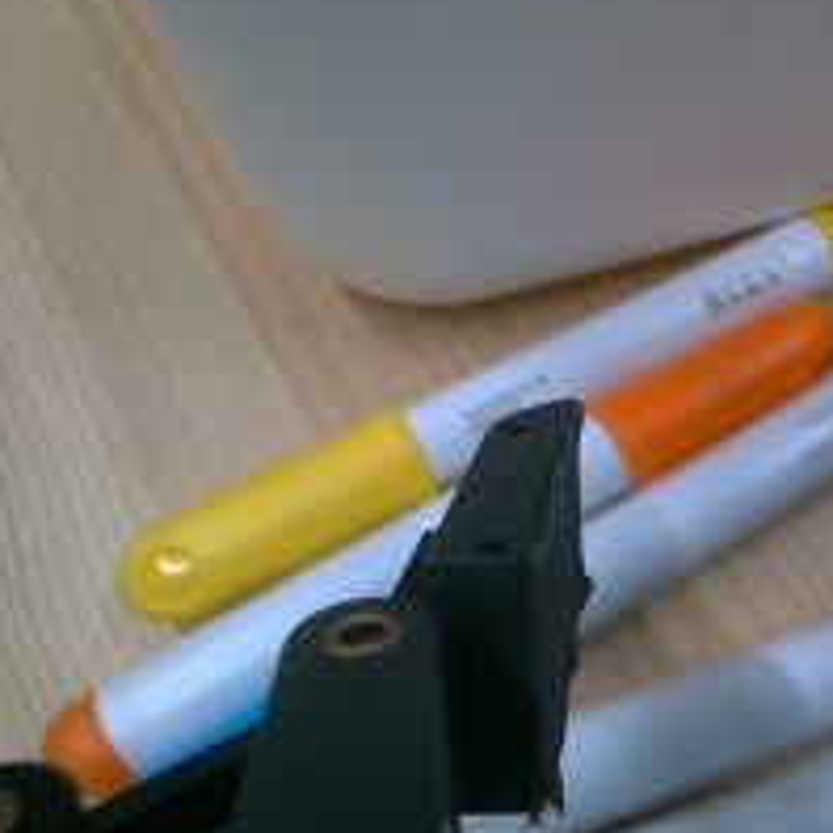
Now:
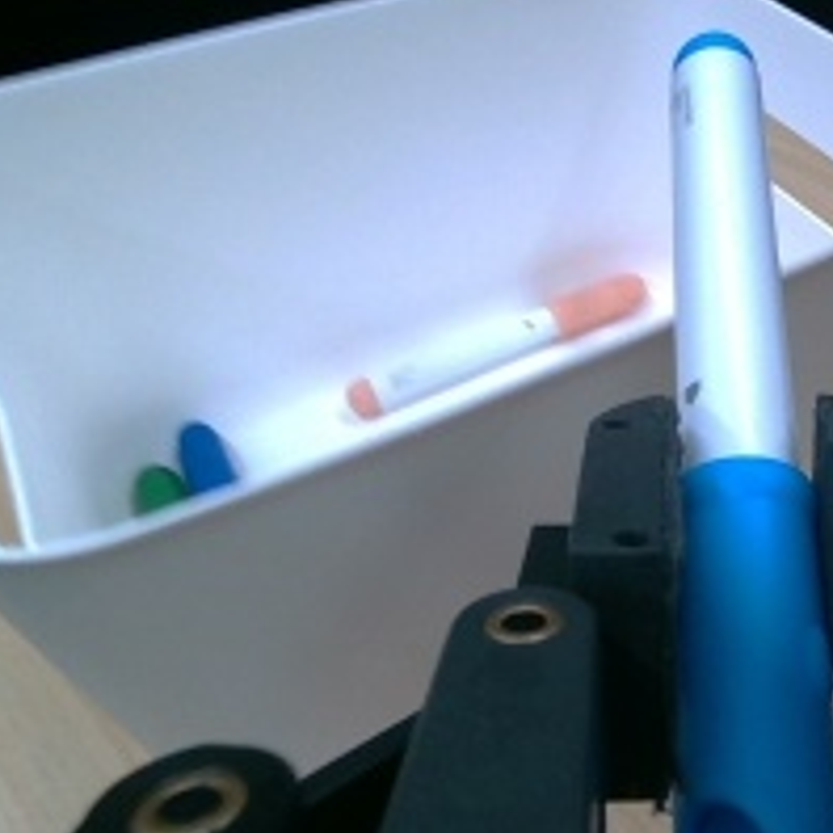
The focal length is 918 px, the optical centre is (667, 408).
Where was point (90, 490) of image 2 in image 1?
out of view
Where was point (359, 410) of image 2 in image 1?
out of view
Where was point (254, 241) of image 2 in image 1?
out of view
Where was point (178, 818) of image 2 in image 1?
on the gripper
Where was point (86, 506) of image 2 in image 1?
out of view
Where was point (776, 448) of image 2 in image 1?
moved
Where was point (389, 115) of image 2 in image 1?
out of view
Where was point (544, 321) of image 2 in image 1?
out of view
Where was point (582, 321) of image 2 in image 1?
out of view
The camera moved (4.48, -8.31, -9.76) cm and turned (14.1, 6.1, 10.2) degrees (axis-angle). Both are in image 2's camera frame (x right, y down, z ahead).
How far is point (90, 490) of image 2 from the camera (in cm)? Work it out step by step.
Same point in image 1: out of view, so can't triangulate
Estimated depth ≈ 30.1 cm
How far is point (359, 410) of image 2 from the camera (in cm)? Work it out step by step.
Same point in image 1: out of view, so can't triangulate
Estimated depth ≈ 35.5 cm
